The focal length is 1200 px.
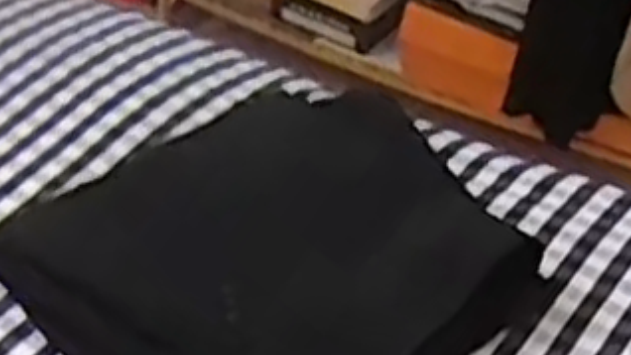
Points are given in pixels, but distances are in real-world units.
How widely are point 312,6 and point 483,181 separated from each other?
1.243 metres

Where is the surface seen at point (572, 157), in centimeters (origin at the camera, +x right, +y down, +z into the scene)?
(39.3, -2.9, 191.1)

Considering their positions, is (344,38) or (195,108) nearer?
(195,108)

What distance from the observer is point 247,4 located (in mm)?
2105

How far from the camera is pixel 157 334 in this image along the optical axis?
65.6 centimetres

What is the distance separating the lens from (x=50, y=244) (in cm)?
69.5

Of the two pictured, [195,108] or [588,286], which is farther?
[195,108]

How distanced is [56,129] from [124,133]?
0.049 m

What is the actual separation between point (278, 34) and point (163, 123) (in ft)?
4.124

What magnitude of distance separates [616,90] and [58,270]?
1.299 m

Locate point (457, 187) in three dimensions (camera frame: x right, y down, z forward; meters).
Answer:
(0.092, 0.007, 0.802)

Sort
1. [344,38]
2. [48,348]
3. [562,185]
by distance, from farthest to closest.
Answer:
[344,38], [562,185], [48,348]

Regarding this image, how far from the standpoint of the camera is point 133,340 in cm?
66.2

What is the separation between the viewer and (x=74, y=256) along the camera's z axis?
686 millimetres

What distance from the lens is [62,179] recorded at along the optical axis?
0.800m

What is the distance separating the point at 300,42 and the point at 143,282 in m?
1.457

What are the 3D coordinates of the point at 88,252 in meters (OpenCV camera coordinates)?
(-0.130, 0.043, 0.681)

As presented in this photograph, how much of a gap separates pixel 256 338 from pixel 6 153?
280mm

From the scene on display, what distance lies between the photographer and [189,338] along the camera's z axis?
0.649 meters

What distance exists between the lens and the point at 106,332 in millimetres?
672

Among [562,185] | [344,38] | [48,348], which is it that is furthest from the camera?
[344,38]

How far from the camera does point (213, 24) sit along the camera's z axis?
215.9 centimetres
